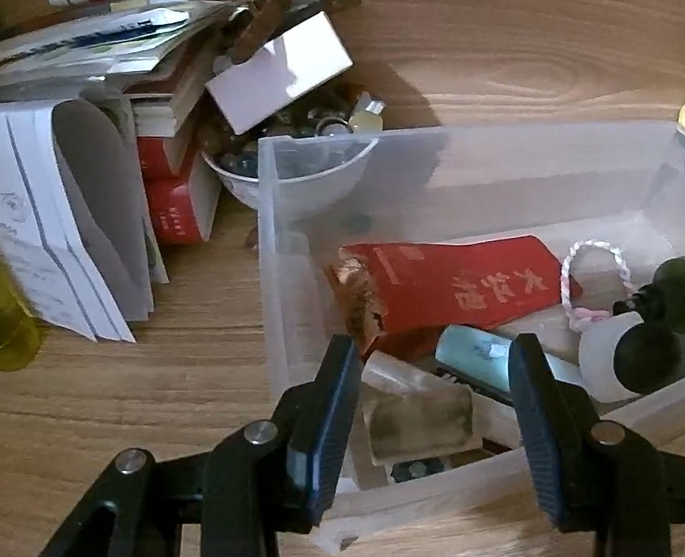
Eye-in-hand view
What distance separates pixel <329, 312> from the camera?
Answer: The distance between the camera and pixel <329, 312> comes out to 212mm.
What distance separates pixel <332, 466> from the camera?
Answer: The distance between the camera and pixel <332, 466> comes out to 80mm.
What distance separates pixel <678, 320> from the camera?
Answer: The distance between the camera and pixel <678, 320> comes out to 180mm.
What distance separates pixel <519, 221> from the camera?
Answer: The distance between the camera and pixel <519, 221> comes out to 260mm.
